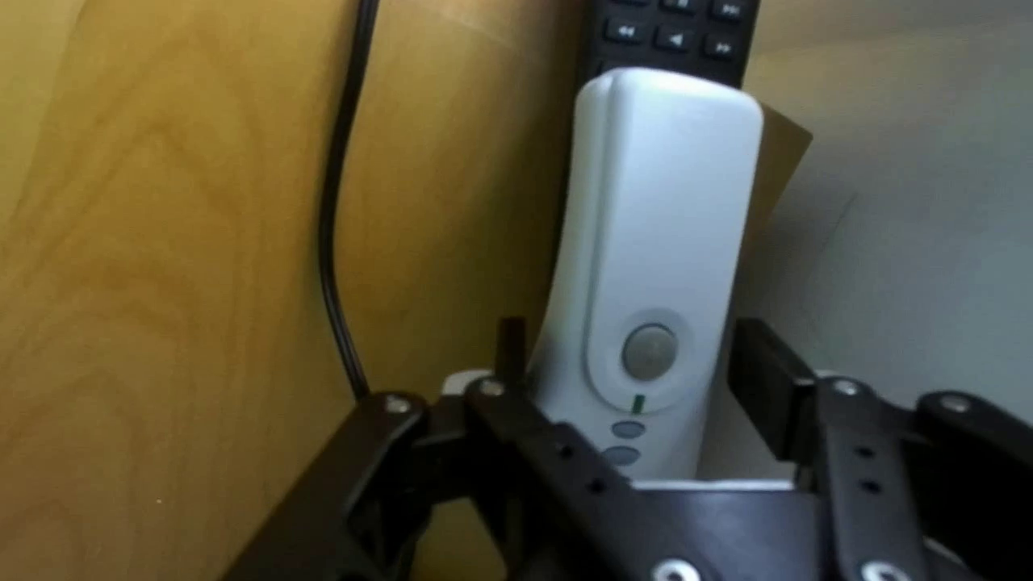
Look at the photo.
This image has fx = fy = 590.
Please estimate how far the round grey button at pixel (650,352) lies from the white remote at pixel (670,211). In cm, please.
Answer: About 3.6 centimetres, straight-line.
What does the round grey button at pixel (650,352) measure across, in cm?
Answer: I'd put it at 1.6 centimetres.
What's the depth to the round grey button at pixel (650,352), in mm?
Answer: Around 153 millimetres.
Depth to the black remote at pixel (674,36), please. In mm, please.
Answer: Depth: 163 millimetres.
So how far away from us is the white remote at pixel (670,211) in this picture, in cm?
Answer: 14.7 centimetres.
